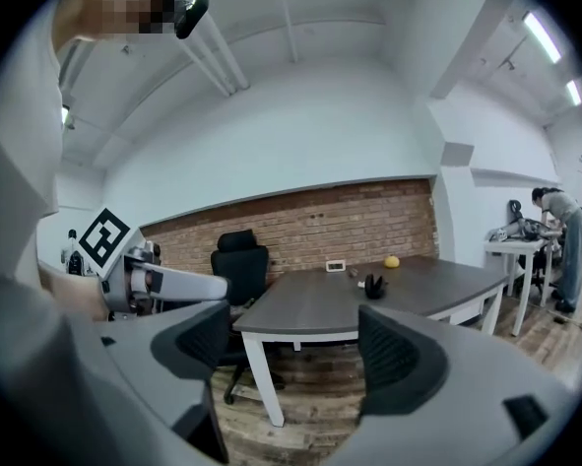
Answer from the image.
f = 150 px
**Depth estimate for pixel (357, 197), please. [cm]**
115.5 cm.

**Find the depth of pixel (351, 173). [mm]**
1040 mm.

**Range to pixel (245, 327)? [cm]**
45.3 cm.

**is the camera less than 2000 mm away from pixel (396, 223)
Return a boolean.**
True

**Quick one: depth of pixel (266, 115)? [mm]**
1183 mm.

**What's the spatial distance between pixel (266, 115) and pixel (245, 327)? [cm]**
162.3 cm.

